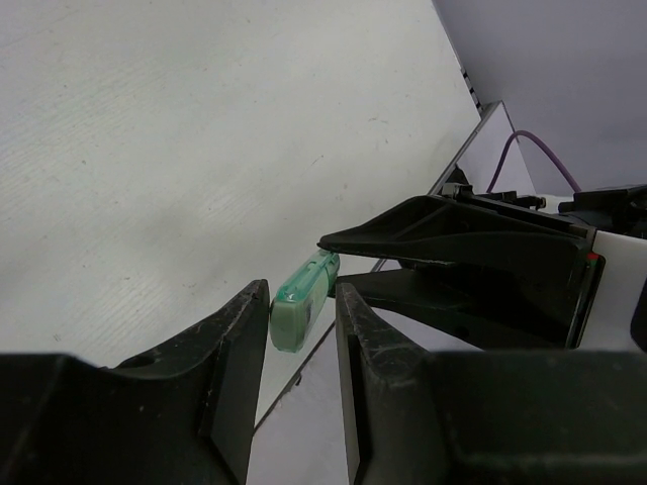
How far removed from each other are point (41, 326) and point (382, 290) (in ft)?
0.846

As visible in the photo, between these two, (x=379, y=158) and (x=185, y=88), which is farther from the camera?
(x=379, y=158)

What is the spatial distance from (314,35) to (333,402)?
1.414ft

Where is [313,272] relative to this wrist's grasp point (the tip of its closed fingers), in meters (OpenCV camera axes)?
(0.004, -0.005, 0.032)

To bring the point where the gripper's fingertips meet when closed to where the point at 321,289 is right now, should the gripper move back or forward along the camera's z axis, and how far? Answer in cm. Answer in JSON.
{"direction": "forward", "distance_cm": 3.5}

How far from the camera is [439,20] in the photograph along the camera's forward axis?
61.0 cm

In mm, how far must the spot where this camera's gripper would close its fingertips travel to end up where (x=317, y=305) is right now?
29

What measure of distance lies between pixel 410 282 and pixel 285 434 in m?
0.286

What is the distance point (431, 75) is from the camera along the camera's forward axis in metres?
0.595

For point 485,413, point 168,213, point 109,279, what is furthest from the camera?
point 168,213

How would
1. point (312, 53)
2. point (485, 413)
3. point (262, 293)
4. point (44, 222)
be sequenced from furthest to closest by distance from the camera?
point (312, 53)
point (44, 222)
point (262, 293)
point (485, 413)

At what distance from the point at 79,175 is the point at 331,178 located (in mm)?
262

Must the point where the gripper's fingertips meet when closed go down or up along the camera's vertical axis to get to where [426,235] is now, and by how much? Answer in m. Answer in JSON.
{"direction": "up", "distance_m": 0.023}

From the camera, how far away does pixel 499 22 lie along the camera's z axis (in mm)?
610

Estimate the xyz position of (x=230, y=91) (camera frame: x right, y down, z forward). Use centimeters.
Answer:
(-8.4, -15.4, 39.2)

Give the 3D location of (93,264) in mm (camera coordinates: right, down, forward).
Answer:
(-179, 14, 318)

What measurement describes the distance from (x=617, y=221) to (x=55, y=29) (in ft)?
1.403

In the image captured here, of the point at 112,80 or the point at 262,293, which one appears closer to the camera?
the point at 262,293

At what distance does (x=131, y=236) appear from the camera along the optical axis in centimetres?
33.6

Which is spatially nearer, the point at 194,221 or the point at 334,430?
the point at 194,221

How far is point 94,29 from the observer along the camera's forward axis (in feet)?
1.041

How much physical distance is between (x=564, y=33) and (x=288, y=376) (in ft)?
2.021

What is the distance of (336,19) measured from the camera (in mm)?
478

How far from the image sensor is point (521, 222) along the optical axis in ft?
0.635

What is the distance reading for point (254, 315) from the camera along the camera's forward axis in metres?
0.108

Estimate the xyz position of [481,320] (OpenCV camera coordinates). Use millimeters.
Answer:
(84, 38, 201)

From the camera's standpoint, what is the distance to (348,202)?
49.0 cm
